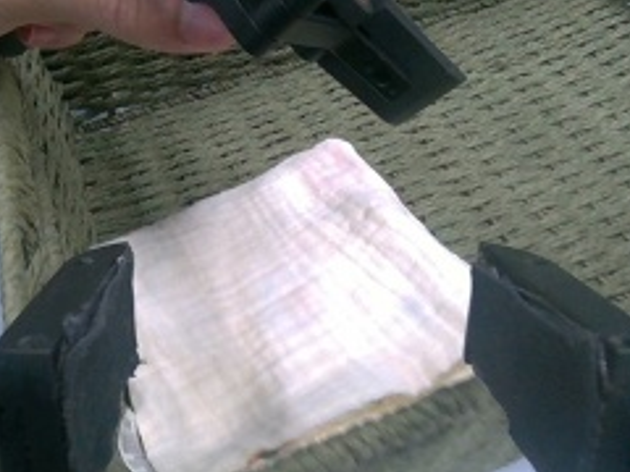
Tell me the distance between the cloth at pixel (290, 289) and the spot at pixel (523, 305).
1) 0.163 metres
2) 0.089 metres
1)
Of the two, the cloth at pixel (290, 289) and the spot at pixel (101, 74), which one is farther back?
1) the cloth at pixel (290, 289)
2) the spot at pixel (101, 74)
2)
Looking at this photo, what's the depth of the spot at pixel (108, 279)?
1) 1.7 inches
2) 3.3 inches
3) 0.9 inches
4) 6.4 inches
2)
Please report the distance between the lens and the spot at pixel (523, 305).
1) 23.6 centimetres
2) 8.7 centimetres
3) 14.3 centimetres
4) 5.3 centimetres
2)
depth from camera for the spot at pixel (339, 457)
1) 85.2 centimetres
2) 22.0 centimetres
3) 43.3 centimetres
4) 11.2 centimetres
4)
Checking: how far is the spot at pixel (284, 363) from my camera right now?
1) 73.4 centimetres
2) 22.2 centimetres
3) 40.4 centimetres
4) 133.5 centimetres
2)
